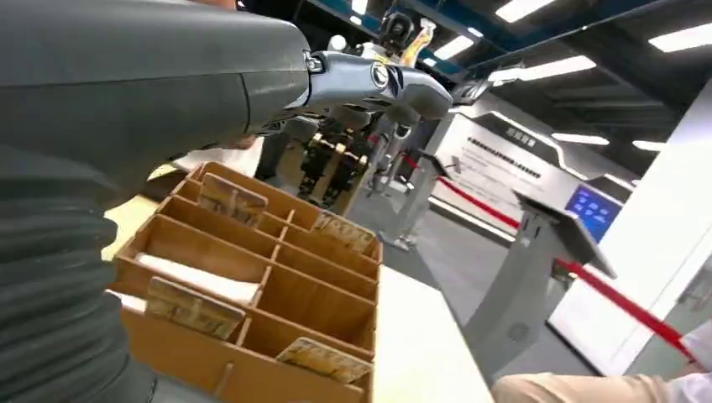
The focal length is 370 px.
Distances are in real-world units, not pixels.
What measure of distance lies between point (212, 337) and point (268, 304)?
0.267 ft

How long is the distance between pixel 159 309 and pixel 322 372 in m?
0.113

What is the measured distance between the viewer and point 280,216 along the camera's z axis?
1.197 ft

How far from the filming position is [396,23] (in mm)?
2147

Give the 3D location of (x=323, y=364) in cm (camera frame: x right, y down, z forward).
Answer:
(-2.1, 10.7, 24.2)

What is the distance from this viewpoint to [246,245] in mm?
321

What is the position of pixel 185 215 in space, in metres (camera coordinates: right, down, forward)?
(-0.144, 0.010, 0.310)

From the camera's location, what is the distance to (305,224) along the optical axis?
0.364 m

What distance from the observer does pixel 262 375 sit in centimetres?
24.5

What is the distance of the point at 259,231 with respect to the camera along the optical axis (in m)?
0.320

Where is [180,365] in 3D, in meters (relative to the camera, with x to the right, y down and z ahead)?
(-0.115, 0.107, 0.240)

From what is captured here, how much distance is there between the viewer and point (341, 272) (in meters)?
0.331

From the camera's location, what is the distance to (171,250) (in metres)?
0.291

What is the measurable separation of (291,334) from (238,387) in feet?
0.159

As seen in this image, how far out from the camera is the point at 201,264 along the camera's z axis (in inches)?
11.68

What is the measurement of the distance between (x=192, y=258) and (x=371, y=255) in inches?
6.54

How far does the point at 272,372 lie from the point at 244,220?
129mm
